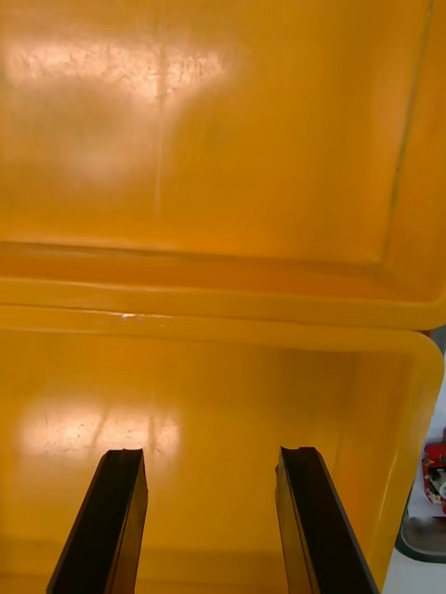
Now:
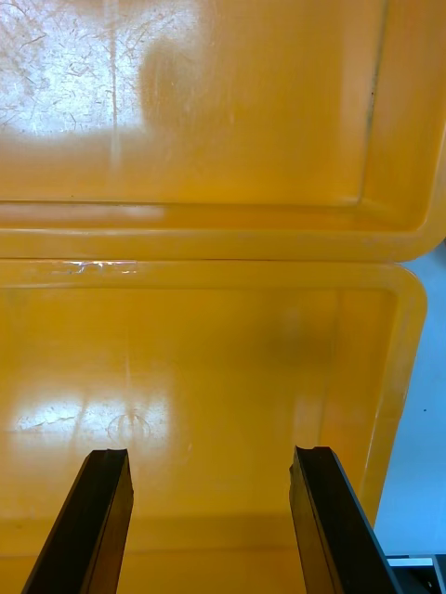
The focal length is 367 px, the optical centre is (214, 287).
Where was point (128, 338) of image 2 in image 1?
[154, 375]
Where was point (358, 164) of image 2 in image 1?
[381, 227]
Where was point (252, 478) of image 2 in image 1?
[264, 518]
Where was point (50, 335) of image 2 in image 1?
[82, 368]
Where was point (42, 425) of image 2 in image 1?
[67, 451]
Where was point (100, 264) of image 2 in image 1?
[138, 317]
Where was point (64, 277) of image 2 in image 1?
[104, 327]
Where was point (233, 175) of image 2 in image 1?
[262, 232]
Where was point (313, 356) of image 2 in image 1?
[330, 404]
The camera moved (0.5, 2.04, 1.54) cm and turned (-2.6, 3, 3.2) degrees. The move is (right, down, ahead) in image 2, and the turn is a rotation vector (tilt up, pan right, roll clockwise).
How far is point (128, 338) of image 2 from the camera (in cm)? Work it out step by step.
In image 1: (154, 375)
Lens distortion: small
With the camera's turn undone = (154, 375) rotated by (2.6, -3, -3.2) degrees = (139, 362)
Shift in y = 362 - 338 = 24 px
Pixels from centre = 362 - 287 = 75 px
Depth = (focal length · move down - pixels from centre · move ahead) / shift = (367 · 2.04 - 75 · 1.54) / 24 = (748.68 - 115.5) / 24 = 633.18 / 24 = 26.4 cm
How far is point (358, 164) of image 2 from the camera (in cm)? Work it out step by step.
In image 1: (381, 227)
Lens distortion: small
With the camera's turn undone = (381, 227) rotated by (2.6, -3, -3.2) degrees = (356, 203)
Shift in y = 203 - 164 = 39 px
Pixels from centre = 203 - 287 = -84 px
Depth = (focal length · move down - pixels from centre · move ahead) / shift = (367 · 2.04 - (-84) · 1.54) / 39 = (748.68 - (-129.36)) / 39 = 878.04 / 39 = 22.5 cm
